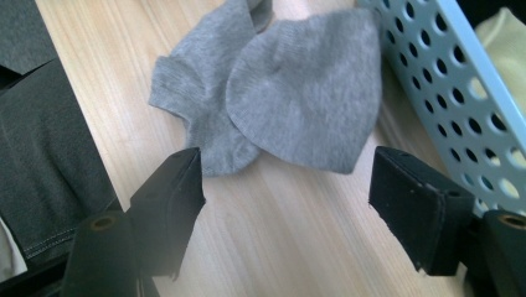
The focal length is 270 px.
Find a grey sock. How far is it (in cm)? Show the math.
Location: (292, 87)
Edges: (151, 88), (381, 88)
Span in the image = 381 - 151 = 230 px
Real span: about 13.3 cm
Depth = focal length * real span / span in the image = 270 * 13.3 / 230 = 15.6 cm
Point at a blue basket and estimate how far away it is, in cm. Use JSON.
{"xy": [459, 93], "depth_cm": 12.3}
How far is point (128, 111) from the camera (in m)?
0.204
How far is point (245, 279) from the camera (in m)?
0.187
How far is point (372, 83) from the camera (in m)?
0.133
